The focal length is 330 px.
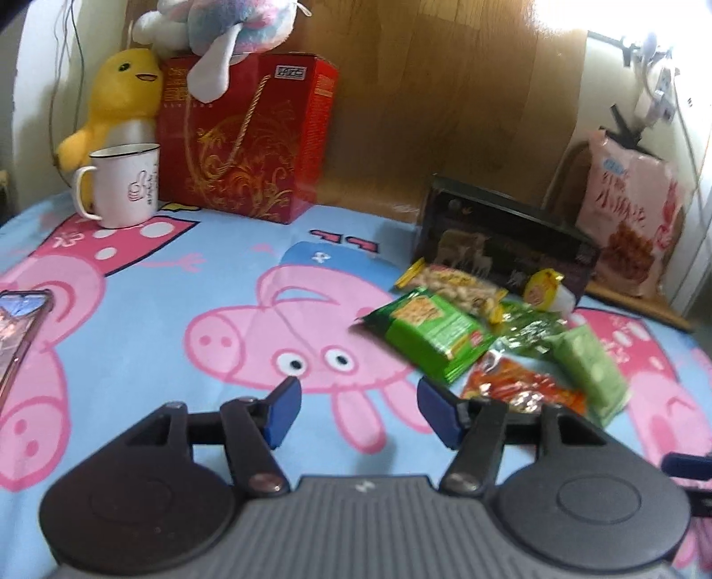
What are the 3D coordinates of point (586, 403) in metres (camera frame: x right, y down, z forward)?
(0.163, 0.071, 0.197)

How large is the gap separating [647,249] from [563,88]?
11.06 inches

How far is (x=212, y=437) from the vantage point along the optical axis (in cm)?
8.6

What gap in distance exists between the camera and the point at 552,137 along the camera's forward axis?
1.293ft

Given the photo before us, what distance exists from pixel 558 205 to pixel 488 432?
0.521 metres

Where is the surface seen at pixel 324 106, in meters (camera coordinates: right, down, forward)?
(-0.049, -0.240, 0.345)

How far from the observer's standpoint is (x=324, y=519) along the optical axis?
5.0cm

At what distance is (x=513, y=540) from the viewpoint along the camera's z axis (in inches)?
1.67

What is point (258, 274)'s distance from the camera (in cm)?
26.4

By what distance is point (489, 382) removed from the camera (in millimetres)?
206

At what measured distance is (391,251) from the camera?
356mm

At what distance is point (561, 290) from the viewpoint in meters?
0.283

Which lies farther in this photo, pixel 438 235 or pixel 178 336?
pixel 438 235

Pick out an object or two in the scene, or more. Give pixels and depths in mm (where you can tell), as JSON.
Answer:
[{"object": "pastel plush", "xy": [222, 26]}, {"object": "yellow plush duck", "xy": [119, 93], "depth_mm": 251}]

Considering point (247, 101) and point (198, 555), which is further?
point (247, 101)

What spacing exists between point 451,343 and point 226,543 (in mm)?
189

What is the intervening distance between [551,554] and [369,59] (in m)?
0.498

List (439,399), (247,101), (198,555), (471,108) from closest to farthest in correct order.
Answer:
(198,555)
(439,399)
(247,101)
(471,108)
